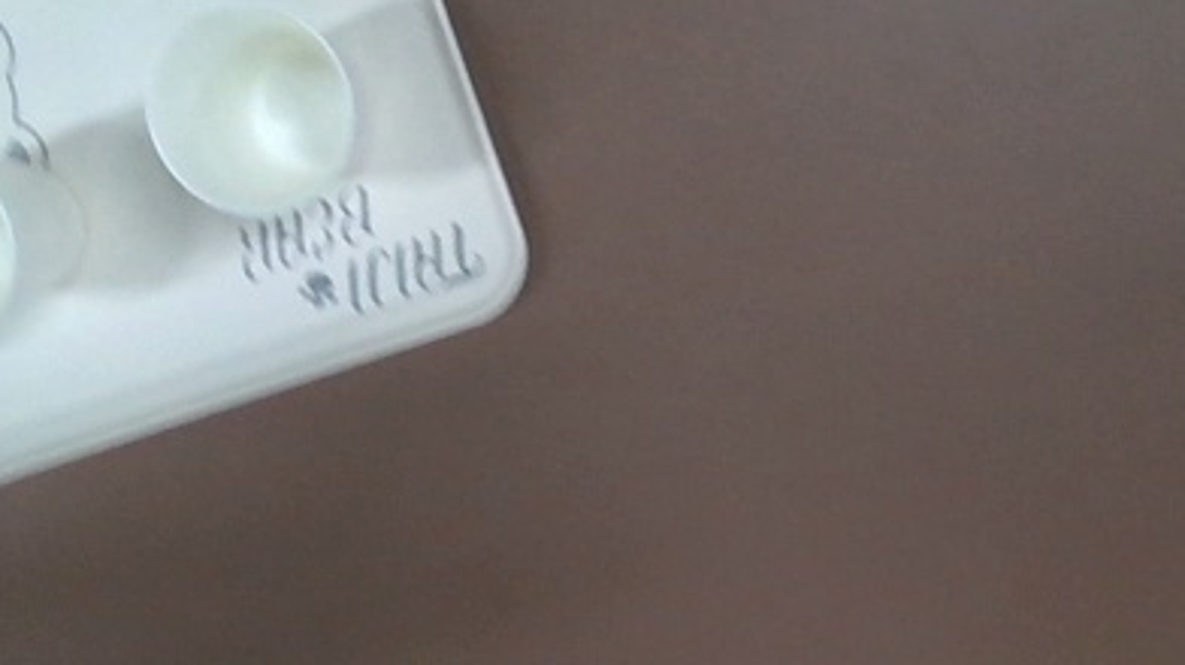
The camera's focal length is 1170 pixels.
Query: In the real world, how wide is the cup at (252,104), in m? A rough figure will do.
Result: Close to 0.09 meters.
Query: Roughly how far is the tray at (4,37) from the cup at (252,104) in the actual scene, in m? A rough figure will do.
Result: Just about 0.11 meters.
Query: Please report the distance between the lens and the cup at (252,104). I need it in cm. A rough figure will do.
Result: Maybe 51 centimeters.
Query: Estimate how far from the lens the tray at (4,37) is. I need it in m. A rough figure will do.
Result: Roughly 0.50 meters.
